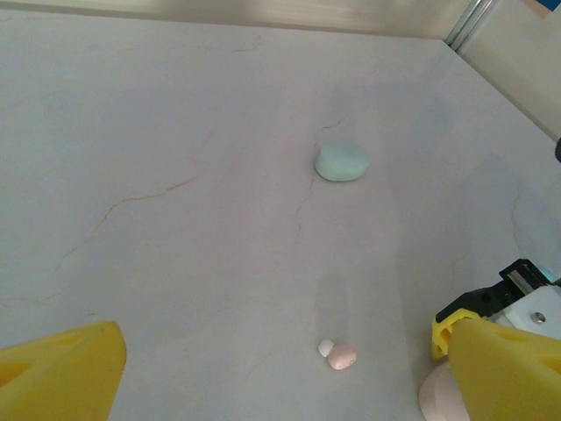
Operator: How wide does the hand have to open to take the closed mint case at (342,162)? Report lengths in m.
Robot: Roughly 0.061 metres.
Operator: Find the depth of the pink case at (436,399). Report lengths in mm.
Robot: 236 millimetres or so.
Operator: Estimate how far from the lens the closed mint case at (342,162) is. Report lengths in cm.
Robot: Approximately 35.2 centimetres.
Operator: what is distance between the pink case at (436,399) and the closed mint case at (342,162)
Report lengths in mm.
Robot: Straight line: 218 millimetres.
